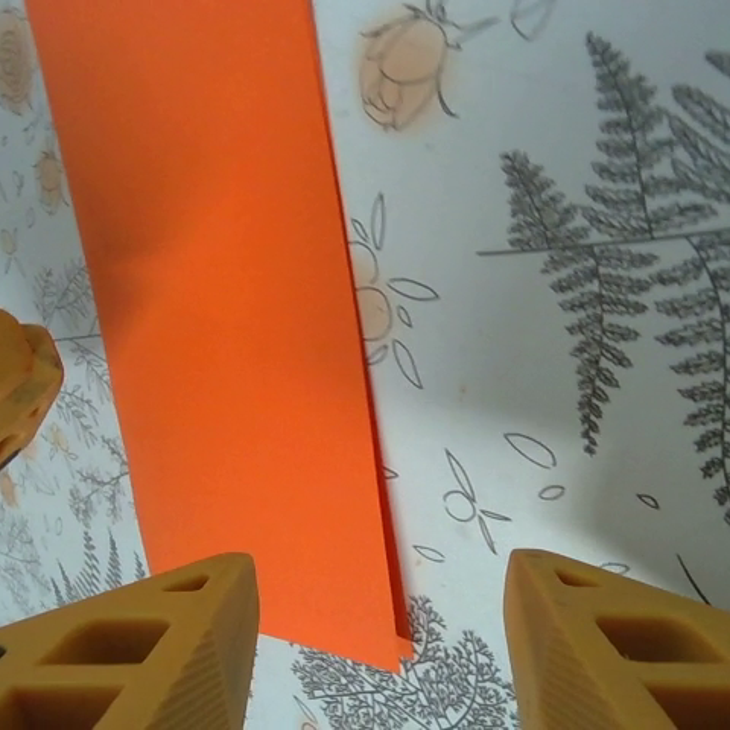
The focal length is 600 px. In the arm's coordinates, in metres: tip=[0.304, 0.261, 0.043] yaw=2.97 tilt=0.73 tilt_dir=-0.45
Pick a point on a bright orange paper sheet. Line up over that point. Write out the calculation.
Bright orange paper sheet: at (189, 114)
Spot straight below the gripper: (477, 512)
Error right in the picture ≈ -0.076 m
Error up in the picture ≈ 0.076 m
Picture right, in the arm's axes = (cos(yaw), sin(yaw)) = (cos(2.97), sin(2.97)) = (-0.985, 0.171)
Picture up, in the arm's axes = (-sin(yaw), cos(yaw)) = (-0.171, -0.985)
Move = error right · picture right + error up · picture up = -0.076 · (-0.985, 0.171) + 0.076 · (-0.171, -0.985) = (0.062, -0.088) m
Goal = tip + move = (0.304, 0.261) + (0.062, -0.088) = (0.366, 0.173) m
Distance to move = √(0.062² + (-0.088)²) = 0.108 m
Lined up to begin with (within 0.02 m)? 0.108 ≥ 0.02, so no
